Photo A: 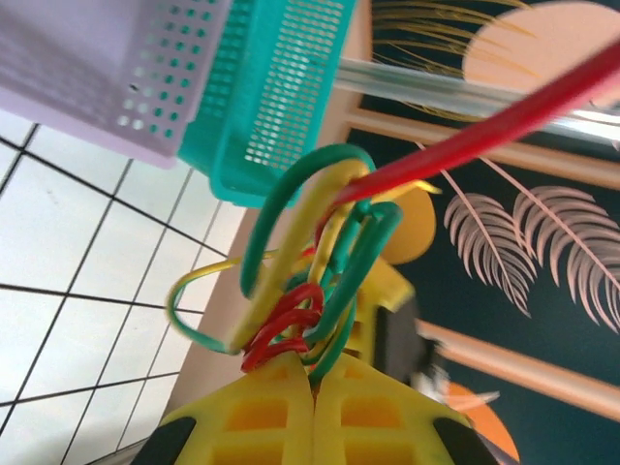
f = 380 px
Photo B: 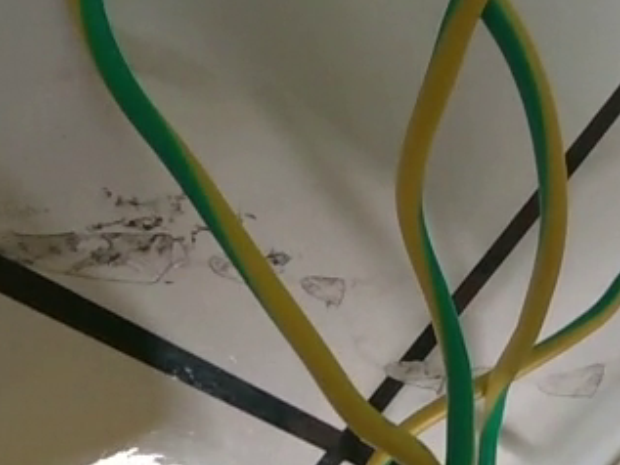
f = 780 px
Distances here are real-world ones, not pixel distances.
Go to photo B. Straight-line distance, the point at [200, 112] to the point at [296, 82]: 0.012 metres.
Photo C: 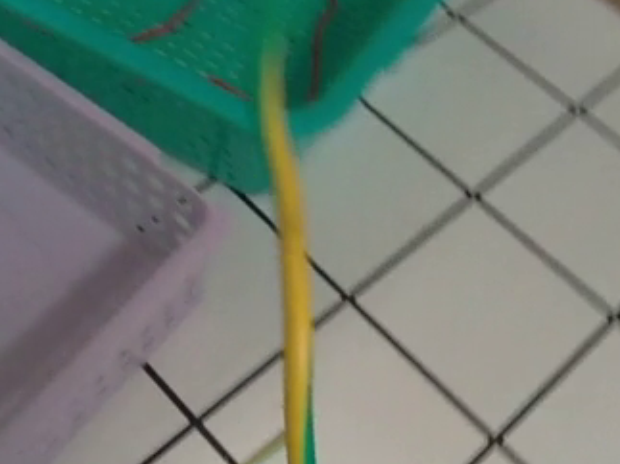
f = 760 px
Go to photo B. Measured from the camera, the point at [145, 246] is 0.094 metres away.
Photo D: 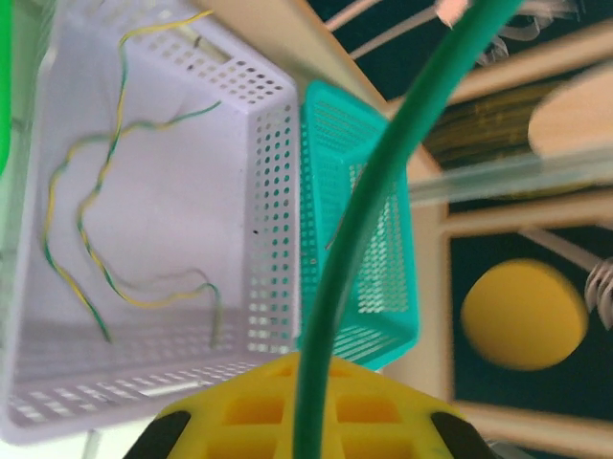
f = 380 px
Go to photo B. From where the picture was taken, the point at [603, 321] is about 0.127 metres away.
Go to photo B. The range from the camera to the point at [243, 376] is 0.106 metres.
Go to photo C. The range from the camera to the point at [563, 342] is 0.386 metres.
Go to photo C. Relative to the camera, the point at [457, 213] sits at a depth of 0.423 metres.
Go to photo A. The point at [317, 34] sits 0.551 metres from the camera.
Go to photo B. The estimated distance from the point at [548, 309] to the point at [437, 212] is 0.027 metres.
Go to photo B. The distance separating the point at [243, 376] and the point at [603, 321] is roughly 0.063 metres.
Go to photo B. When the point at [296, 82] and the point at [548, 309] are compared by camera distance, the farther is the point at [548, 309].
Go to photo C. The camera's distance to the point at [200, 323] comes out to 0.371 metres.
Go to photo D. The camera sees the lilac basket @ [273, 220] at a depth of 0.440 metres.
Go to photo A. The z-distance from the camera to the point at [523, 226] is 0.637 metres.
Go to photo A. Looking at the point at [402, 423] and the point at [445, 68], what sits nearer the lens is the point at [402, 423].
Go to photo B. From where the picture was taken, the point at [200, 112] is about 0.090 metres away.
